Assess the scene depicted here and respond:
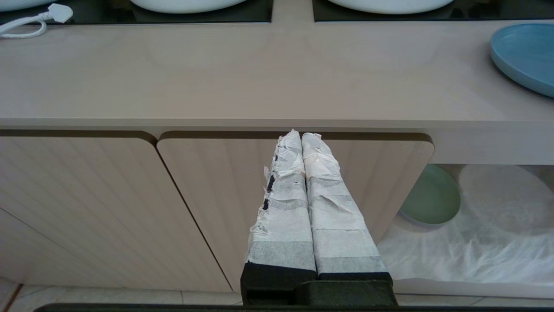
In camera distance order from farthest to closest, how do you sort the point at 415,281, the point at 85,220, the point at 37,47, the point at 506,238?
the point at 415,281, the point at 506,238, the point at 85,220, the point at 37,47

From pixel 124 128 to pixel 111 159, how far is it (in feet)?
0.257

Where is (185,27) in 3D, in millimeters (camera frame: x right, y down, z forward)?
(-179, -259, 542)

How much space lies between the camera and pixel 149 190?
513mm

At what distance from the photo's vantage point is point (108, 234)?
0.683m

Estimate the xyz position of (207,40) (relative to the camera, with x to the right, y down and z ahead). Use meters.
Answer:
(-0.128, -0.219, 0.509)

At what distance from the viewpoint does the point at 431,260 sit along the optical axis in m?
0.745

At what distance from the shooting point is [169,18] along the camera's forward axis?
564 mm

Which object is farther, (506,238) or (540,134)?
(506,238)

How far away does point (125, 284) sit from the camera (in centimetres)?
103.5

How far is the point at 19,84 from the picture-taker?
0.441 meters

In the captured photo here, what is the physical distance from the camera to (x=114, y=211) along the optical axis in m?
0.586

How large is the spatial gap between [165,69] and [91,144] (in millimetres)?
160

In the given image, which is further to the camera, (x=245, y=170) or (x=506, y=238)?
(x=506, y=238)

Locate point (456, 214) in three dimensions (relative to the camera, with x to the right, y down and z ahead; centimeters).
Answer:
(46.3, 13.7, 73.2)

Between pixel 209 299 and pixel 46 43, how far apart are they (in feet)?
3.057

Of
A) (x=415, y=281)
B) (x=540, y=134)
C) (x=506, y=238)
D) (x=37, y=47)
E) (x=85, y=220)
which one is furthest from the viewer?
(x=415, y=281)

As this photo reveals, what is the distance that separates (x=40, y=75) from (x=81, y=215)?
304 millimetres

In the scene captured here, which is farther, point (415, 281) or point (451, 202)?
point (415, 281)

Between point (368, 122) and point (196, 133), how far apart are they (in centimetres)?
23.5

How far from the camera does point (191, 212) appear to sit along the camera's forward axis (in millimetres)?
567

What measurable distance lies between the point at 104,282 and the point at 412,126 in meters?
1.146

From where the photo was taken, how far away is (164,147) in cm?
41.8
